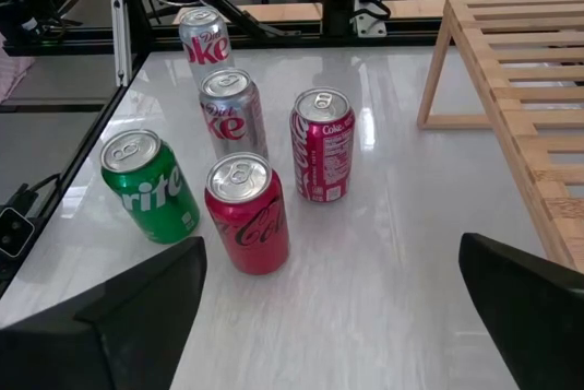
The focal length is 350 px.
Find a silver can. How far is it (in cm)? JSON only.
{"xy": [230, 104], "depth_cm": 36.7}
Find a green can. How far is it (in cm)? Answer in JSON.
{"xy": [141, 170], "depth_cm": 30.8}
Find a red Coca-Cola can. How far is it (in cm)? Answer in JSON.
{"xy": [245, 203], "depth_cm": 27.8}
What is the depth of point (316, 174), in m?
0.378
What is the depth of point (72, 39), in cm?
70.5
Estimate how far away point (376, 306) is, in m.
0.343
